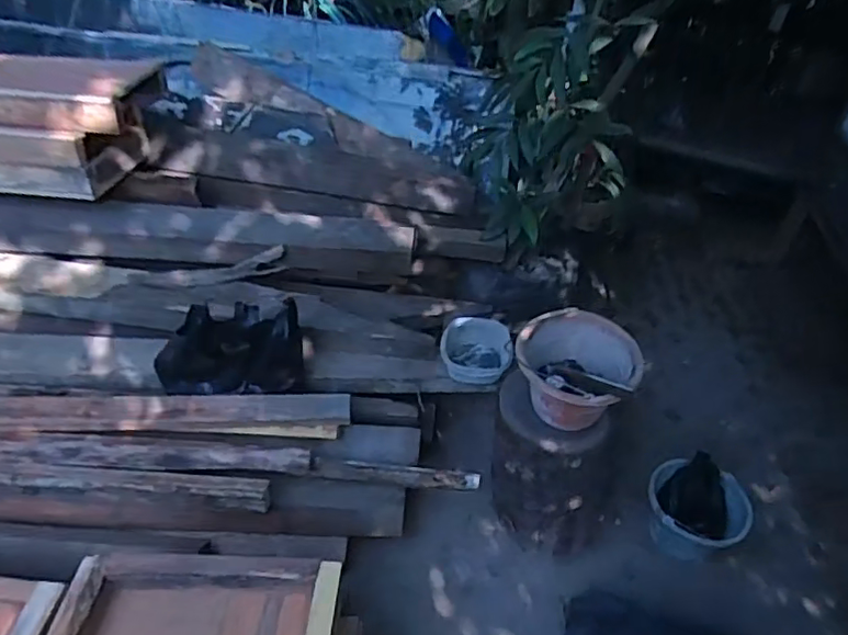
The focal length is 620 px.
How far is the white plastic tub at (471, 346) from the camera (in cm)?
153.7
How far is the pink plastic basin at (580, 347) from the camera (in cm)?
130.9
